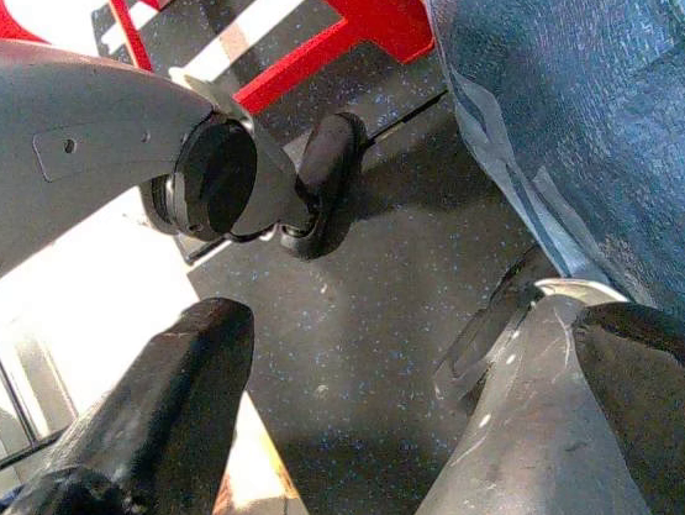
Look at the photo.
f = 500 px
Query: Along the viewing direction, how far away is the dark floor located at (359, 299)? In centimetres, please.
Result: Depth: 67.5 centimetres.
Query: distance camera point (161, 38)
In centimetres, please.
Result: That's 76.4 centimetres.
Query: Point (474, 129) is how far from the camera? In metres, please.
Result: Somewhere near 0.308 metres.
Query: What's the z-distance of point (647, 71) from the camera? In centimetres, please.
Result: Looks like 12.3 centimetres.
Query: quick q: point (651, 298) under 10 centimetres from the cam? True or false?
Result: False
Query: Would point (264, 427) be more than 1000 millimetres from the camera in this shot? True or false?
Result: False
